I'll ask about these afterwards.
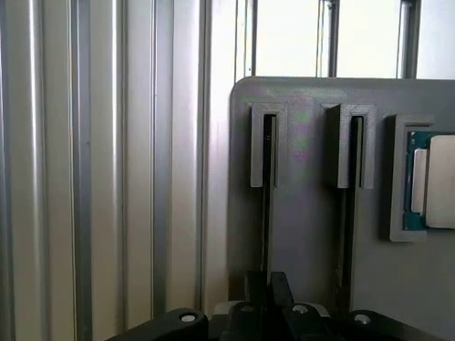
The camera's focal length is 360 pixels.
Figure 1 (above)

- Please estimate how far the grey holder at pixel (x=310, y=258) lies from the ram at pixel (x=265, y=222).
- 0.029 metres
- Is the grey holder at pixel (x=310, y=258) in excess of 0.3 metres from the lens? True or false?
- False
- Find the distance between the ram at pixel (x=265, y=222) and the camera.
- 0.166 metres
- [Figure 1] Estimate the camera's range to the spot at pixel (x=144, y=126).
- 0.178 metres
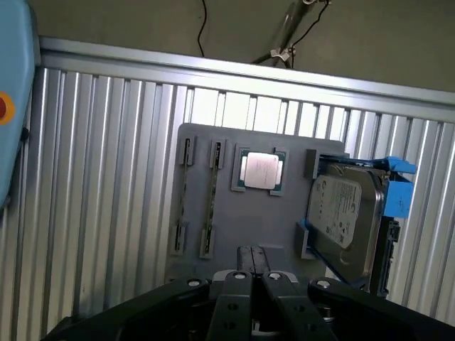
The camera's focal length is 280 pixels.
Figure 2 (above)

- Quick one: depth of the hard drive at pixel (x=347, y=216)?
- 0.245 metres
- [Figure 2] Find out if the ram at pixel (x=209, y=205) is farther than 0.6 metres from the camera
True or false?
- False
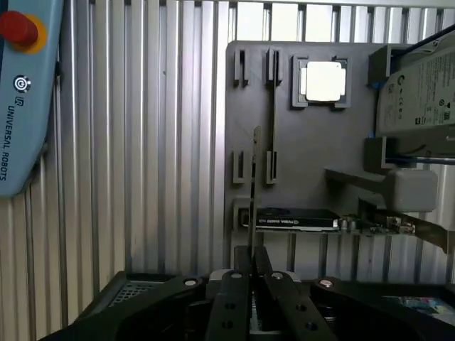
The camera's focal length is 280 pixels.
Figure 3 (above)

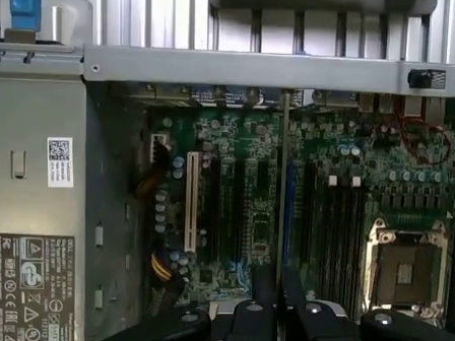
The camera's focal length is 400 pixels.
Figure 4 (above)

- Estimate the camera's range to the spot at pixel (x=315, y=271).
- 0.369 metres
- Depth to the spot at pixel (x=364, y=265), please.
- 0.368 metres
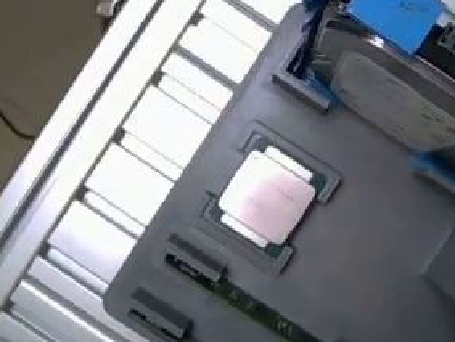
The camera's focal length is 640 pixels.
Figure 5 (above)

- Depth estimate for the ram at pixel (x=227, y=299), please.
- 0.338 metres
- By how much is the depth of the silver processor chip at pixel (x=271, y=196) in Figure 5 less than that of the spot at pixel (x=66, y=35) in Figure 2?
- 0.835 metres
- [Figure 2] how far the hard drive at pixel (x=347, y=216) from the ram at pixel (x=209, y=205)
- 0.166 metres
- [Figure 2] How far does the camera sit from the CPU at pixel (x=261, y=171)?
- 0.336 metres
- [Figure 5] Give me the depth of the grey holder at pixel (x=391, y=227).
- 0.347 metres
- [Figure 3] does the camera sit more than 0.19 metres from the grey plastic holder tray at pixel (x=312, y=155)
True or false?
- True
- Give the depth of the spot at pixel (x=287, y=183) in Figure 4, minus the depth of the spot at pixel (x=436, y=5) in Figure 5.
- 0.168 metres
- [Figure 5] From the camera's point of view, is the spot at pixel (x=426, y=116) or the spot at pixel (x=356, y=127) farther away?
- The spot at pixel (x=356, y=127)
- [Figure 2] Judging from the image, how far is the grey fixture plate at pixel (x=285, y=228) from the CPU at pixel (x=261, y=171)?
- 0.082 metres
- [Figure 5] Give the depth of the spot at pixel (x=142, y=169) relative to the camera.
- 0.368 metres
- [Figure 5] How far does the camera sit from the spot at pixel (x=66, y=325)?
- 0.375 metres
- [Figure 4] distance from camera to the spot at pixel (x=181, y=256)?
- 0.365 metres
